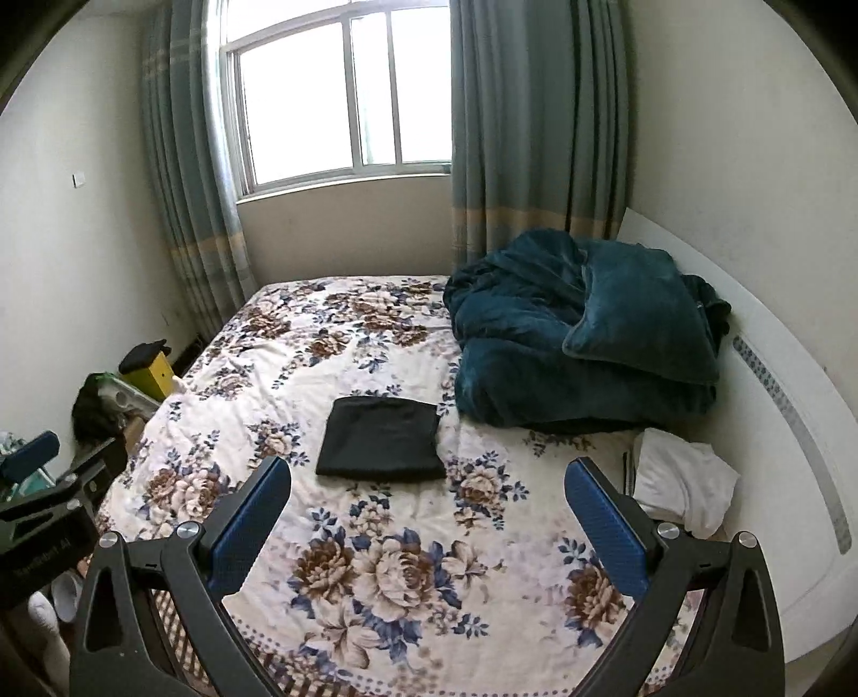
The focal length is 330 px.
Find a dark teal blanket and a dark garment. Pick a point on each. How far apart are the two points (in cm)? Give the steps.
Dark teal blanket: pixel (576, 335), depth ≈ 72.7 cm
Dark garment: pixel (379, 439), depth ≈ 83.5 cm
Gap across the image ≈ 54.3 cm
Depth gap = 83.5 - 72.7 = 10.8 cm
Total distance = √(gap across the image² + depth gap²) = √(54.3² + 10.8²) = 55.4 cm
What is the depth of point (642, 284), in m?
0.724
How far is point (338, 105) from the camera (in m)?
1.477
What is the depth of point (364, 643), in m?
0.442
